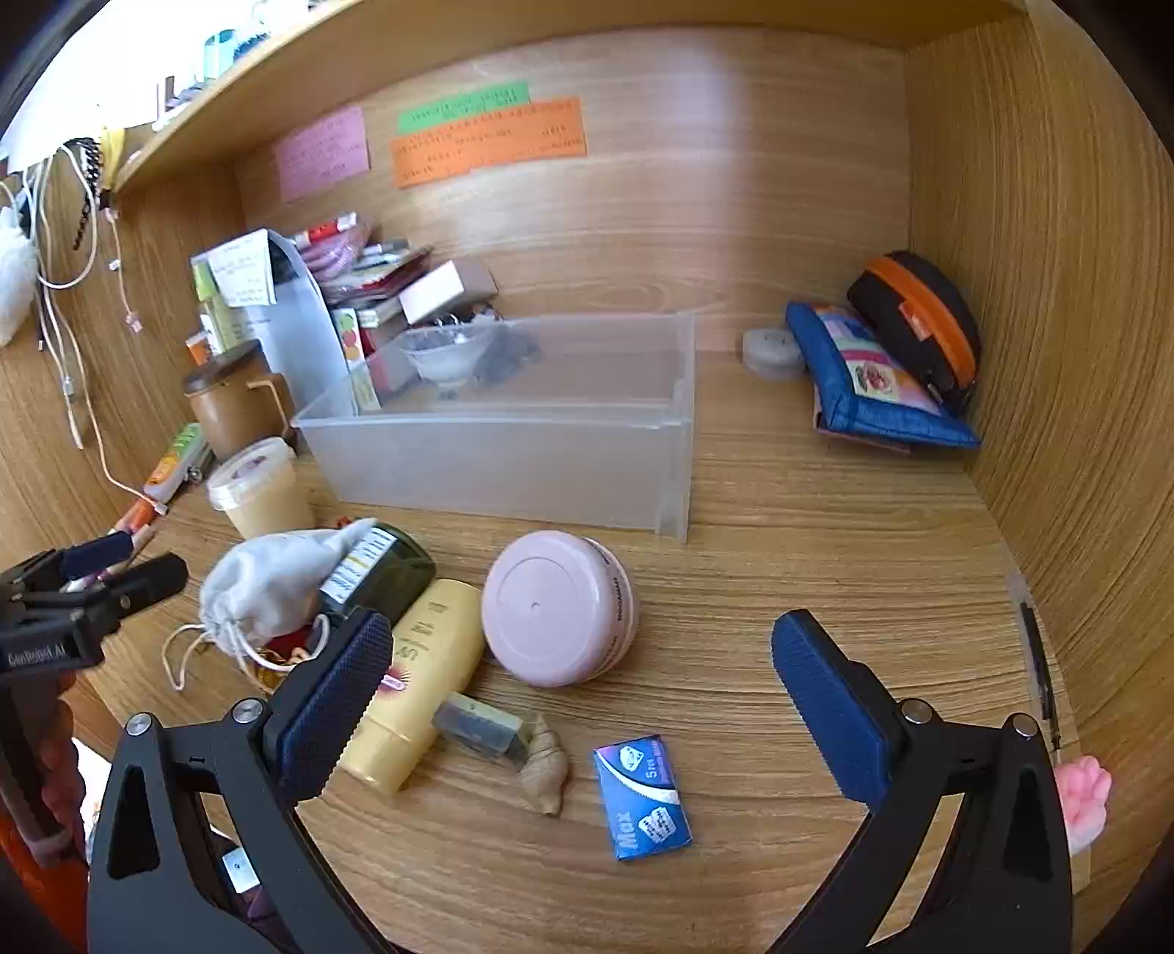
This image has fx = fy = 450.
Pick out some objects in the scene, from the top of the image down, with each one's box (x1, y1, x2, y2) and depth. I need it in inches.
- clear plastic bin: [294, 315, 695, 541], 8.4 in
- brown mug: [183, 341, 294, 461], 11.9 in
- plastic cup with lid: [207, 437, 315, 539], 9.0 in
- white drawstring pouch: [161, 519, 375, 691], 6.5 in
- dark green bottle: [318, 522, 436, 626], 7.6 in
- pink round jar: [482, 531, 638, 687], 6.4 in
- yellow sunscreen bottle: [340, 579, 485, 795], 7.0 in
- gray eraser: [432, 693, 529, 771], 5.7 in
- blue small box: [594, 735, 692, 861], 5.1 in

